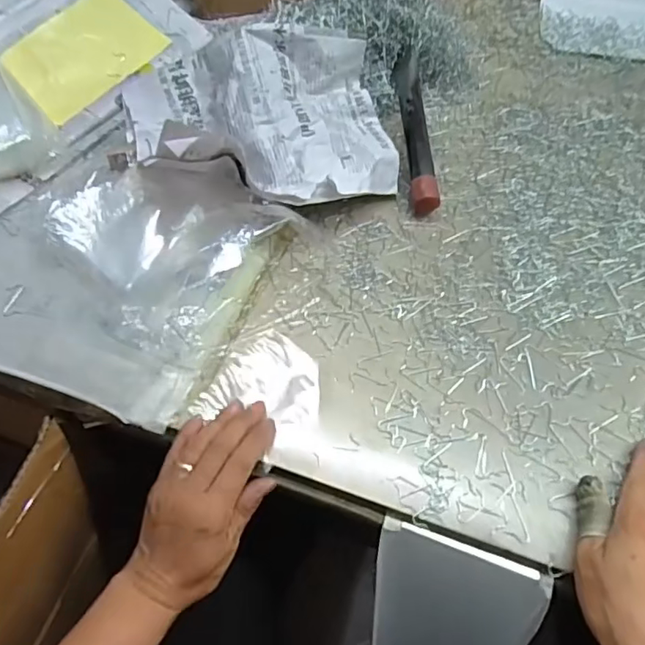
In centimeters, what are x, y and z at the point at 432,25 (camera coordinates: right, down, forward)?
(12.7, -34.6, 63.0)

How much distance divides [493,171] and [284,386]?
0.343 meters

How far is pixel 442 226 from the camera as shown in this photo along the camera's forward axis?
54.6cm

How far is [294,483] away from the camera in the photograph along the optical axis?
1.318ft

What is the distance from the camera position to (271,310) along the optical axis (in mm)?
491

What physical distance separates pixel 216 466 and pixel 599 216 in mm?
444

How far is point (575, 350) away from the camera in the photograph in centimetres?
45.7

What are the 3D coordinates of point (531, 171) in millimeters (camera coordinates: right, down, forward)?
(229, -166, 592)

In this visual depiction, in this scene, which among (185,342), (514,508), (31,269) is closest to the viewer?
(514,508)

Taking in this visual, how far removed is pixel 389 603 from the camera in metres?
0.428

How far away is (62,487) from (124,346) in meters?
0.136

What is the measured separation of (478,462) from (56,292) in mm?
397

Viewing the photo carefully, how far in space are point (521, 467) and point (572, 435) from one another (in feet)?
0.167

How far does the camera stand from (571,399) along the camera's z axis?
0.433 meters

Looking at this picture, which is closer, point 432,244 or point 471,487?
point 471,487

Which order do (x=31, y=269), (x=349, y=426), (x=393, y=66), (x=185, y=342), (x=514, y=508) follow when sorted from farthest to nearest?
1. (x=393, y=66)
2. (x=31, y=269)
3. (x=185, y=342)
4. (x=349, y=426)
5. (x=514, y=508)

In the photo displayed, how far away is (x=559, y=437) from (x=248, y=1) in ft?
2.450

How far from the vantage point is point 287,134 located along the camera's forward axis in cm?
52.2

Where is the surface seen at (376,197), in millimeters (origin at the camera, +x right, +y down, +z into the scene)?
(57, -132, 572)

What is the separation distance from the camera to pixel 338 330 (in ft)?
1.557

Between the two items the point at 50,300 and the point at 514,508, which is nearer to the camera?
the point at 514,508

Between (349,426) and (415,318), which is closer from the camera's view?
(349,426)

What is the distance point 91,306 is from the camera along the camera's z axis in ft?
1.593
